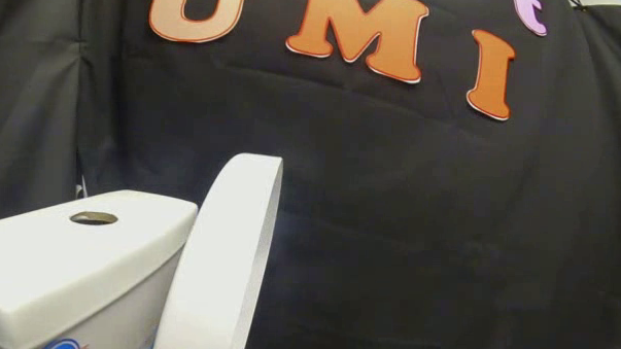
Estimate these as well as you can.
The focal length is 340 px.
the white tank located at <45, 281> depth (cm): 15.8
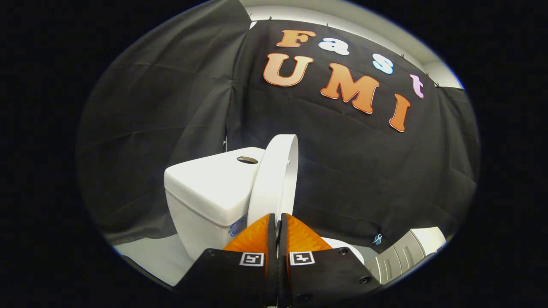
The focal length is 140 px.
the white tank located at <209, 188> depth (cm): 17.5
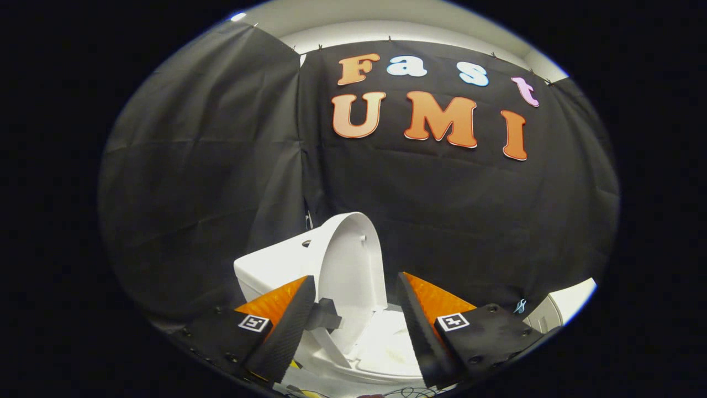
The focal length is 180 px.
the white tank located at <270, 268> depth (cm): 28.1
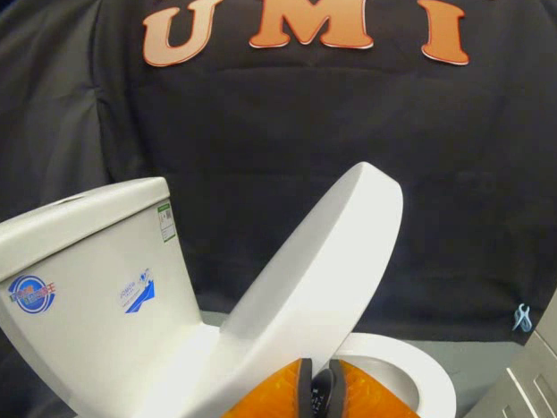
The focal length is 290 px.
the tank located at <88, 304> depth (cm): 32.1
